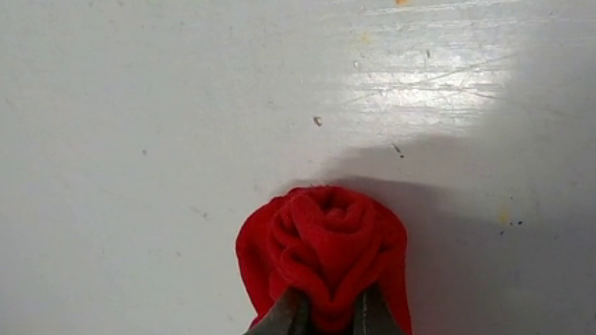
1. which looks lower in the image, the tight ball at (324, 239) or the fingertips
The fingertips.
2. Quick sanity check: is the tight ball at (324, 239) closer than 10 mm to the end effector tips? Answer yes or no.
No.
